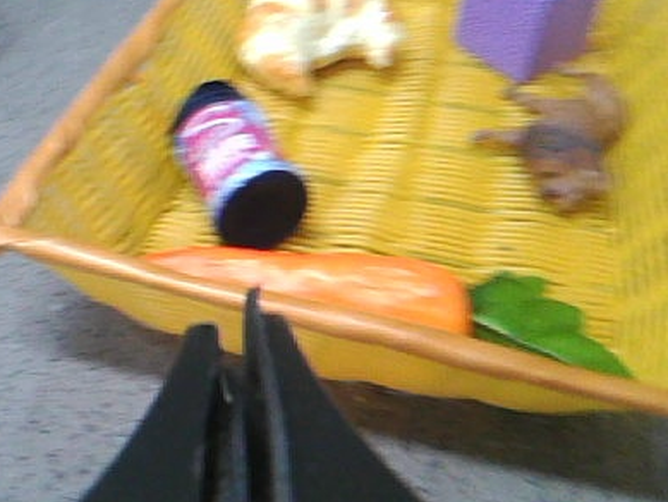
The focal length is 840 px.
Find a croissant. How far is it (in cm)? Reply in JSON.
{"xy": [318, 26], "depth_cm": 49.9}
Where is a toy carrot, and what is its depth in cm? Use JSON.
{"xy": [315, 282], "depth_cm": 33.5}
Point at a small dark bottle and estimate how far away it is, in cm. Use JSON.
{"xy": [237, 165], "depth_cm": 37.1}
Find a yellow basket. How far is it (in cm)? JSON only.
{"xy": [110, 260], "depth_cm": 29.4}
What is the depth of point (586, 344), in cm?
30.2
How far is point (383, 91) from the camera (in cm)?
51.1
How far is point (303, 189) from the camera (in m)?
0.376
